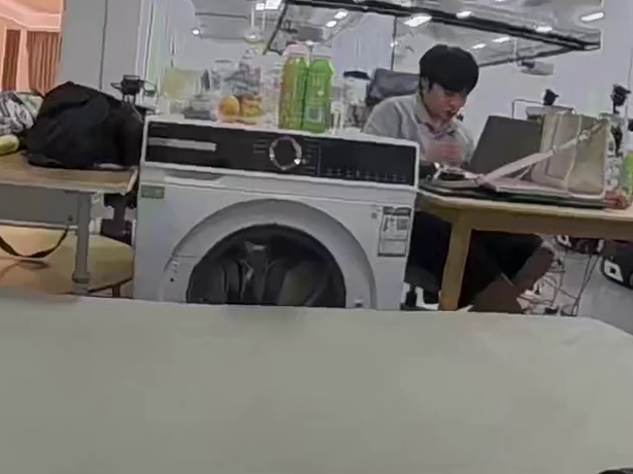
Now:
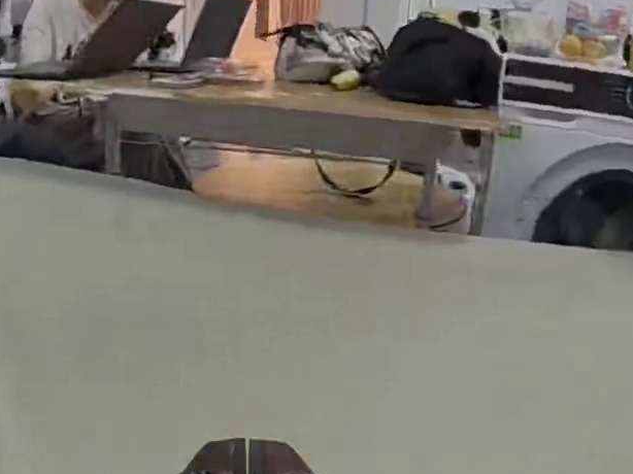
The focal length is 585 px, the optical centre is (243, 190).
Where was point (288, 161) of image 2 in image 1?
out of view
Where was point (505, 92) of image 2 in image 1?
[148, 153]
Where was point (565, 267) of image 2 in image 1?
[180, 322]
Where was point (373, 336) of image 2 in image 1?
out of view
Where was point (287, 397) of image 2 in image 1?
out of view
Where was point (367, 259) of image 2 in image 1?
out of view
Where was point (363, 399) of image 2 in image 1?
out of view
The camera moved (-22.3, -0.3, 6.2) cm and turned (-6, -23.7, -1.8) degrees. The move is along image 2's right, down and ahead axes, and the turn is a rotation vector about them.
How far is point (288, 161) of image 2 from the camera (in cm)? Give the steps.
Match in image 1: out of view, so can't triangulate
Depth by eye ≈ 192.4 cm
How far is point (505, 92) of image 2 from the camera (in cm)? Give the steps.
Match in image 1: (148, 153)
Lens distortion: too large to triangulate
Depth by eye ≈ 108.1 cm
